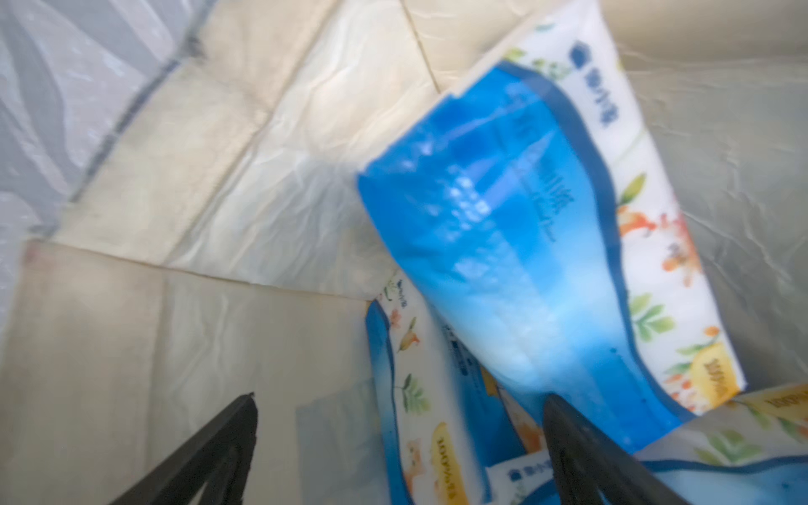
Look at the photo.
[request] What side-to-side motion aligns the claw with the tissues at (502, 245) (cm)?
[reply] right by 2.4
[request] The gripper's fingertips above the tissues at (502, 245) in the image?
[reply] no
